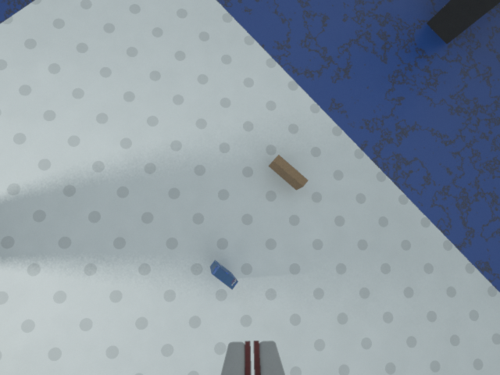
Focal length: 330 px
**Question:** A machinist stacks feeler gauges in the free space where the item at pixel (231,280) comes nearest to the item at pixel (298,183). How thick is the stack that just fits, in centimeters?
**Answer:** 18

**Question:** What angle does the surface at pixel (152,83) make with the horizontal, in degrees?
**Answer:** 0

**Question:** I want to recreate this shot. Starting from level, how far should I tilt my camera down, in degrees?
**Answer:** 79

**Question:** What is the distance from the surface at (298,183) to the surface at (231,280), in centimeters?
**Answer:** 19

